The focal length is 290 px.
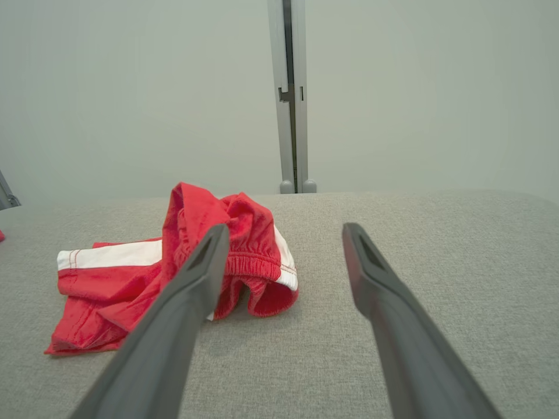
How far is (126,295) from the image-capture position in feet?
0.86

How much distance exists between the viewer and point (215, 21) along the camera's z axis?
69.5cm

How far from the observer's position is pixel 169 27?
2.322 feet

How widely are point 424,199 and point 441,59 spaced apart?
1.466 ft

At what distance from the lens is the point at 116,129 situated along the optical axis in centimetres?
84.1

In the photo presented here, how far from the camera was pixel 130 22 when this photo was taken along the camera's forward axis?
71.0 centimetres

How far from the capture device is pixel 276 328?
248mm

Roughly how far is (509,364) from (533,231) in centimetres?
22.1

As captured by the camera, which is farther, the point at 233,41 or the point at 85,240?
the point at 233,41

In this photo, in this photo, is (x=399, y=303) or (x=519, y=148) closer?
(x=399, y=303)

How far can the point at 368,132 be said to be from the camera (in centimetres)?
77.7

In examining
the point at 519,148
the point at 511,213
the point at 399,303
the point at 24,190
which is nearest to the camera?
the point at 399,303

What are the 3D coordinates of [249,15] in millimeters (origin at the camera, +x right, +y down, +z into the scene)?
(-71, -468, 683)

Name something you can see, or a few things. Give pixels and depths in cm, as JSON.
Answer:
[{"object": "garment", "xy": [134, 280], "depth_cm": 26.0}]

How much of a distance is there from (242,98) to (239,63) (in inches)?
3.41

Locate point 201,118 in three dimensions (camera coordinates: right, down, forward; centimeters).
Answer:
(-21.8, -25.6, 80.5)

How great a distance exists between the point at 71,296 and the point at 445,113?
0.85m

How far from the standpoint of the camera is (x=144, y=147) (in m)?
0.86
